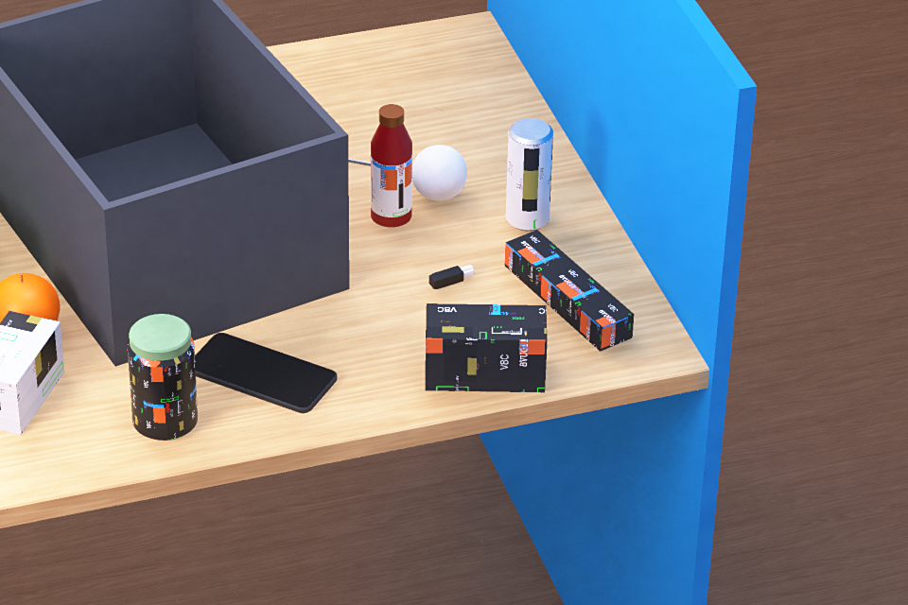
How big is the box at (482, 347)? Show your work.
Real size ~ 13.3 cm
Edge pixels: (425, 347), (545, 348)
Size in the image = sqrt((545 - 425)**2 + (348 - 347)**2) = 120 px
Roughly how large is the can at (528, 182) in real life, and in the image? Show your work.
Real size ~ 13.9 cm
Edge pixels: (527, 230), (531, 118)
Size in the image = sqrt((531 - 527)**2 + (230 - 118)**2) = 112 px
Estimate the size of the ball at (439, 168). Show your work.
Real size ~ 6.7 cm
Edge pixels: (439, 145), (439, 200)
Size in the image = 200 - 145 = 55 px
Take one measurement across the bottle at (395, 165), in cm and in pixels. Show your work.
Real size ~ 4.8 cm
Edge pixels: (371, 165), (411, 165)
Size in the image = 411 - 371 = 40 px
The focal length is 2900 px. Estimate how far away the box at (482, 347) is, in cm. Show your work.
Distance from the camera = focal length * real size / size in the image = 2900 * 13.3 / 120 = 321.4 cm
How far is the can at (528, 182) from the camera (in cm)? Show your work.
Distance from the camera = focal length * real size / size in the image = 2900 * 13.9 / 112 = 359.9 cm
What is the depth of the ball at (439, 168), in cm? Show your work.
Distance from the camera = focal length * real size / size in the image = 2900 * 6.7 / 55 = 353.3 cm
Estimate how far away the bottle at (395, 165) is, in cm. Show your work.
Distance from the camera = focal length * real size / size in the image = 2900 * 4.8 / 40 = 348.0 cm
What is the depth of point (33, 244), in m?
3.421
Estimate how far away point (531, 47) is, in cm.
373.2
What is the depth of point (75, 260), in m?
3.293
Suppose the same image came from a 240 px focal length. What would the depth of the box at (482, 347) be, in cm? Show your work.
Distance from the camera = focal length * real size / size in the image = 240 * 13.3 / 120 = 26.6 cm
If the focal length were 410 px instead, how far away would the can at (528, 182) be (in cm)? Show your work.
Distance from the camera = focal length * real size / size in the image = 410 * 13.9 / 112 = 50.9 cm
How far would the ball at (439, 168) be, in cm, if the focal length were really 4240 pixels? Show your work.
Distance from the camera = focal length * real size / size in the image = 4240 * 6.7 / 55 = 516.5 cm
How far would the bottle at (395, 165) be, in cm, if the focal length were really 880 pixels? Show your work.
Distance from the camera = focal length * real size / size in the image = 880 * 4.8 / 40 = 105.6 cm
